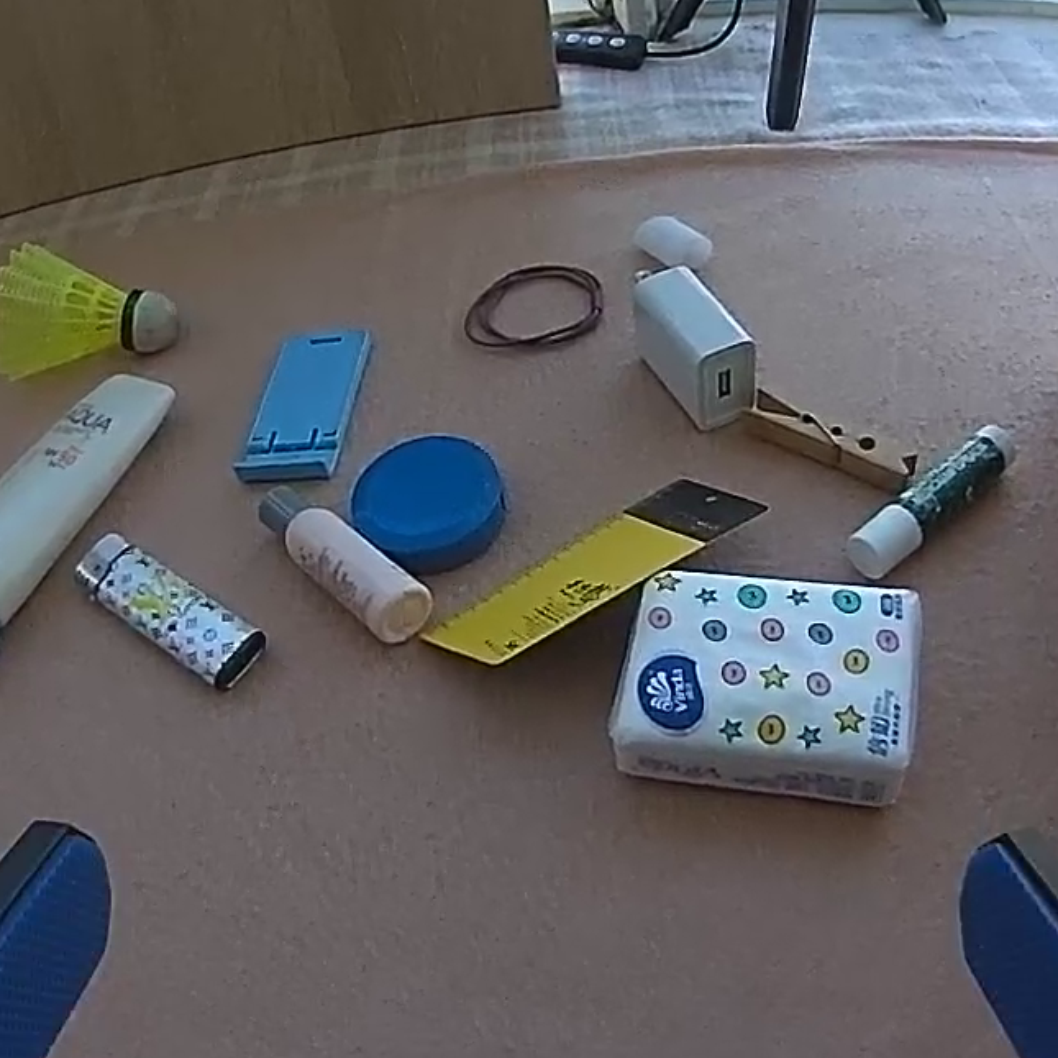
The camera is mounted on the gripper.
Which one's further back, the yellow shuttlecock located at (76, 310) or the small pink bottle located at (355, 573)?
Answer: the yellow shuttlecock
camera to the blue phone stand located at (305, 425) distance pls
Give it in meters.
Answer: about 0.365 meters
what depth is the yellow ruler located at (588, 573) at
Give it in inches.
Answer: about 11.5 inches
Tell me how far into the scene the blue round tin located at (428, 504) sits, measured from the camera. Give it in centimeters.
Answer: about 32.0 centimeters
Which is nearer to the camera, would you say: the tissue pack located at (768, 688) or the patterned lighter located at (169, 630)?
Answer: the tissue pack
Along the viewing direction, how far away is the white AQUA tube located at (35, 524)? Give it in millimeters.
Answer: about 329 millimeters
